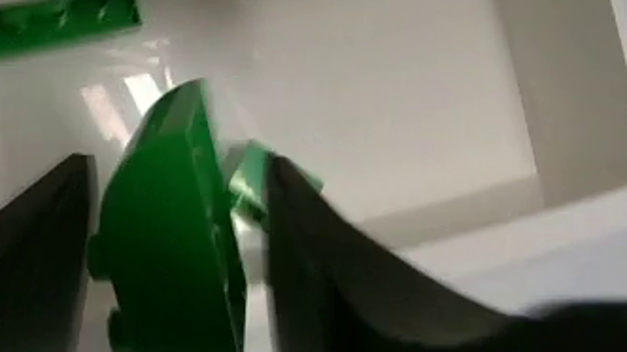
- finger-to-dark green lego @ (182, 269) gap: 2.3 cm
